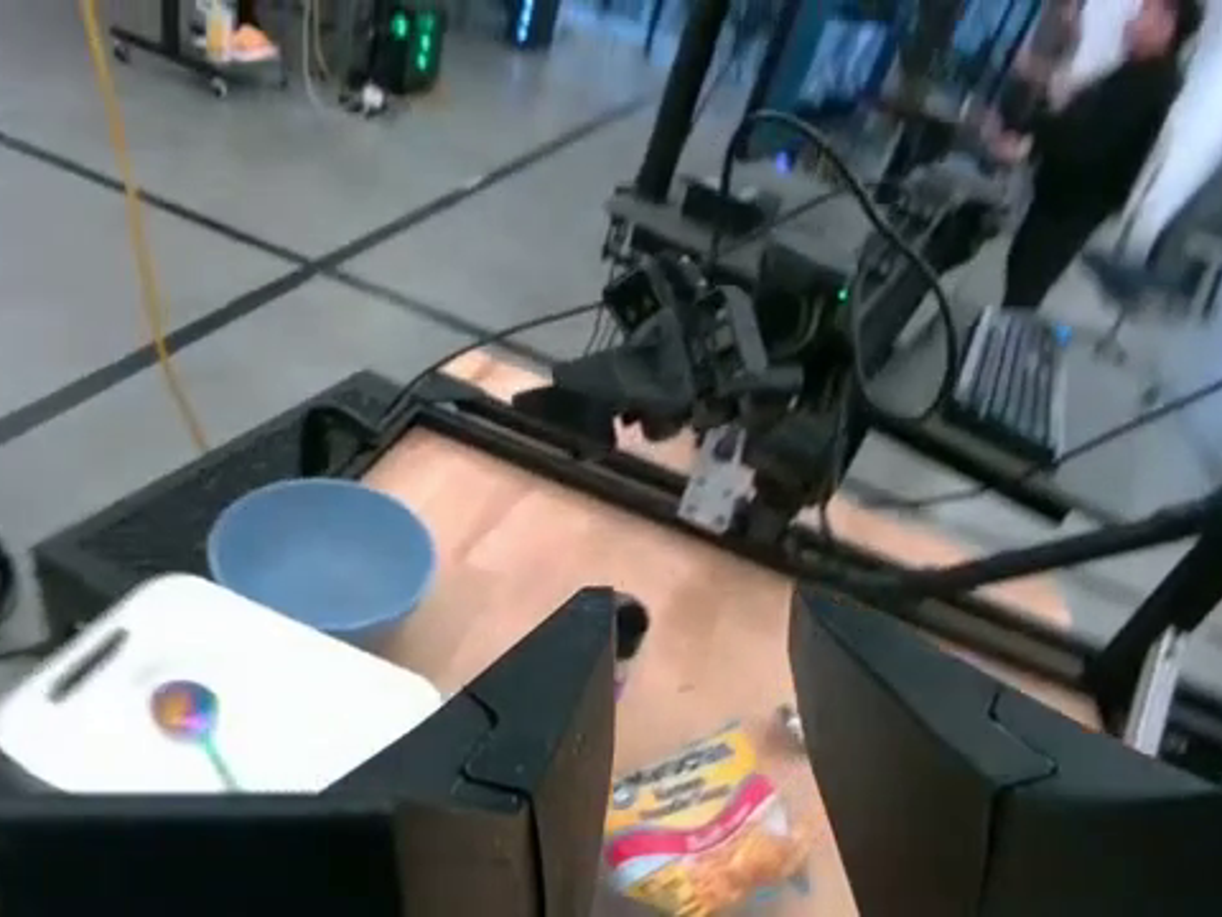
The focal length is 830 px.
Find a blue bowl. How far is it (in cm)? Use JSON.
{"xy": [316, 543], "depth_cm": 62.4}
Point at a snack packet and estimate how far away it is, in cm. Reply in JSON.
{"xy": [701, 836], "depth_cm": 50.6}
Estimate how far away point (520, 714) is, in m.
0.070
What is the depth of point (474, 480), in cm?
79.4
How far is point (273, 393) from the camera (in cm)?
218.5
